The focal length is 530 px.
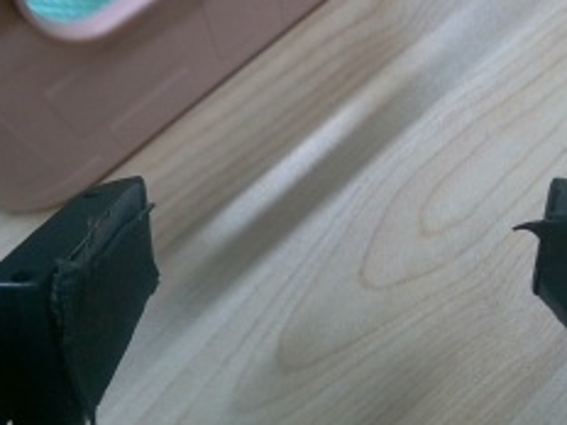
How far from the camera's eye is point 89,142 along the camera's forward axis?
14.1cm

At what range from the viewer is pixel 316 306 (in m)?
0.138

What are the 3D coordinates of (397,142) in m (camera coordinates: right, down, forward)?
(0.033, -0.020, 0.152)

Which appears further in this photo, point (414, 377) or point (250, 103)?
point (250, 103)

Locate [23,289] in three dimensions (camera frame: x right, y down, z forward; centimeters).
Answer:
(-3.3, 1.0, 6.8)

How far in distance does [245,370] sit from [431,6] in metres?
0.125

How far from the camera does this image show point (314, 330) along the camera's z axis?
13.6cm

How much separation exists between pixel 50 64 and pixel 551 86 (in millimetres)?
134

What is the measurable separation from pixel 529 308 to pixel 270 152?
0.082 metres

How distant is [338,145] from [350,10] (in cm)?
5.0

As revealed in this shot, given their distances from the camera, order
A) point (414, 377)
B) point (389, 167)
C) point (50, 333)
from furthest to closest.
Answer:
point (389, 167), point (414, 377), point (50, 333)

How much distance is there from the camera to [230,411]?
5.16 inches

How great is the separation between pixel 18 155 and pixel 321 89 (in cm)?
8.5

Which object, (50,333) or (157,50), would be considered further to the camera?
(157,50)

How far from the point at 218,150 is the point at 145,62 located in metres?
0.035

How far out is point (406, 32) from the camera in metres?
0.166

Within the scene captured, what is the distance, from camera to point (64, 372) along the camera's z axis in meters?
0.072

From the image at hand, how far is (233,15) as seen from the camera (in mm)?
145

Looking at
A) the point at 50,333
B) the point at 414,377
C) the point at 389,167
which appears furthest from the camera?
the point at 389,167

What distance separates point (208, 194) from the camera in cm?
15.4

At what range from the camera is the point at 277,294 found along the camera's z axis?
14.0cm

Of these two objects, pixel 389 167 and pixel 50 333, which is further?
pixel 389 167

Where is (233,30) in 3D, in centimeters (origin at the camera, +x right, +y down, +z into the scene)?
(-1.4, -5.1, 14.9)
